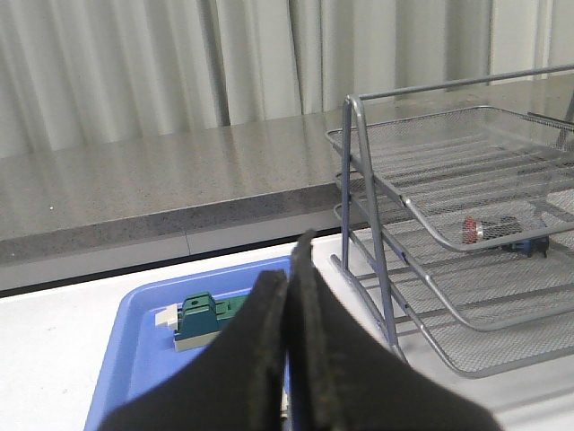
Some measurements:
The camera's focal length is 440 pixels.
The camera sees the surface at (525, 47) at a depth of 1.325 metres.
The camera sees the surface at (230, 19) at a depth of 1.154 metres.
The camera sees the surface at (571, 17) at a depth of 1.323 metres.
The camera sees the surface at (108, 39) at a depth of 1.132 metres.
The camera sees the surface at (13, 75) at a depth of 1.137 metres.
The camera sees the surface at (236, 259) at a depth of 0.711 metres.
